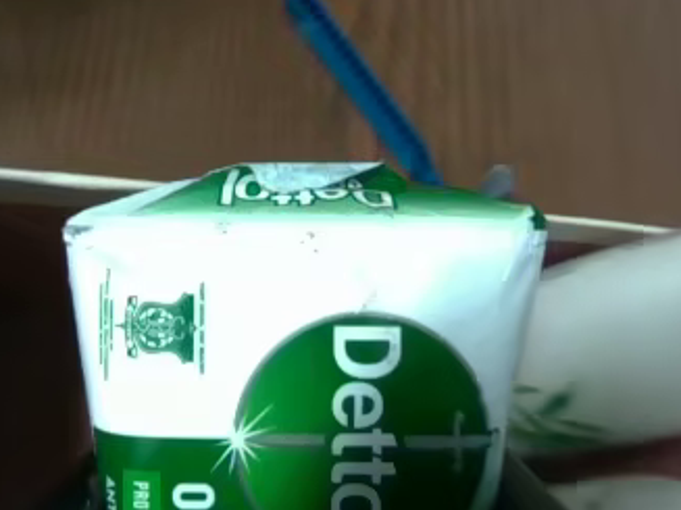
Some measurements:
If you stretched a string from pixel (17, 496) straight to pixel (203, 90), how long would it be?
a: 0.14m b: 0.24m
a: 0.14m
Pixel (203, 90) is how far from the camera?
a: 0.50m b: 0.24m
b: 0.24m
Find the real distance, not the image one, between pixel (402, 265) and pixel (313, 446).
a: 0.01m b: 0.02m c: 0.04m d: 0.06m
b: 0.02m
